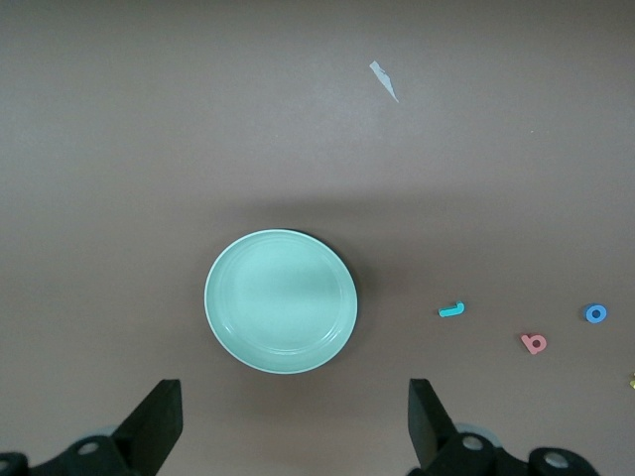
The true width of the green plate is 19.9 cm.
